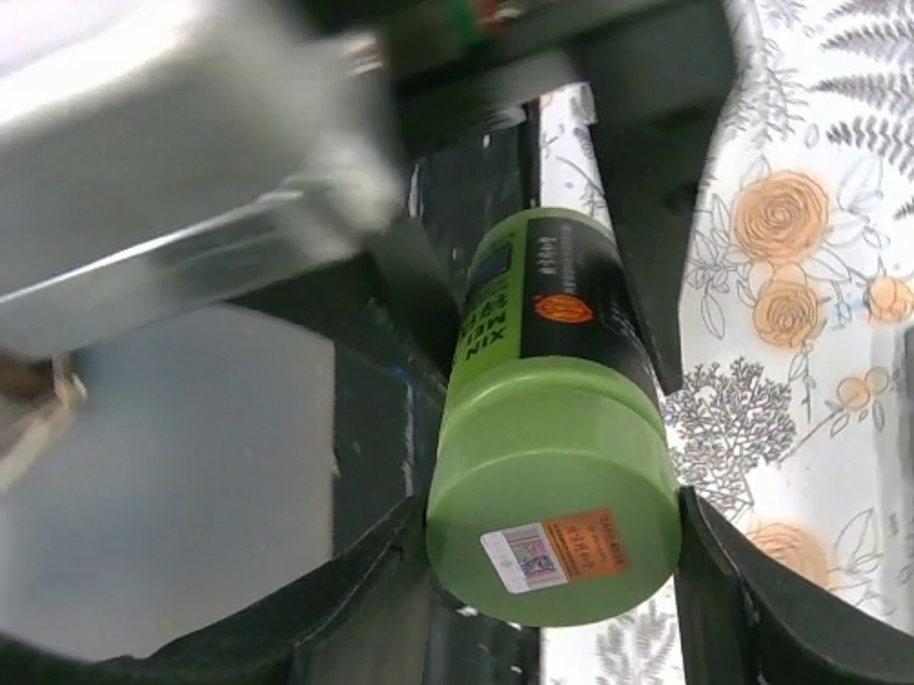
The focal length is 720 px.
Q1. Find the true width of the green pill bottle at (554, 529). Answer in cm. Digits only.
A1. 4.4

